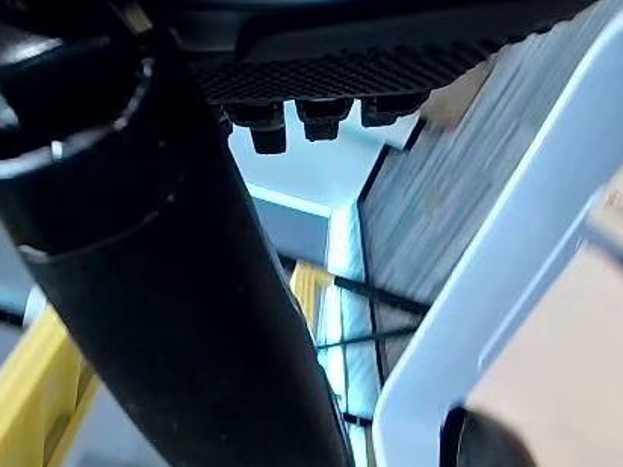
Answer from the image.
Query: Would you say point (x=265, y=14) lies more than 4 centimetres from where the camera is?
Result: Yes
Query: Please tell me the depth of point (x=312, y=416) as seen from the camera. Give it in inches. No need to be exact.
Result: 3 inches
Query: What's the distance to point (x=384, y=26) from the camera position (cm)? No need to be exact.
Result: 6 centimetres
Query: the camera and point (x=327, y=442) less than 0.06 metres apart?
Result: No
